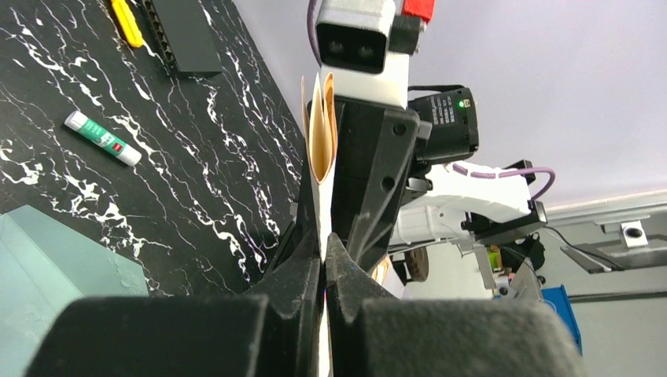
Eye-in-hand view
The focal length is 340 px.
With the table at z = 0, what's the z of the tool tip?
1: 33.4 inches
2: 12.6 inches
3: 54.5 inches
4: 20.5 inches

2

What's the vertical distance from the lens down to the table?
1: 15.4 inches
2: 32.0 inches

1

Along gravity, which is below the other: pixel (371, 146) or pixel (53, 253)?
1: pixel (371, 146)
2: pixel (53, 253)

2

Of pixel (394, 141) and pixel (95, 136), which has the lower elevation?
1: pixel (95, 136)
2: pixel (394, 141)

1

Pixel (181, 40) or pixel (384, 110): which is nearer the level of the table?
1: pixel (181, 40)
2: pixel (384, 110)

1

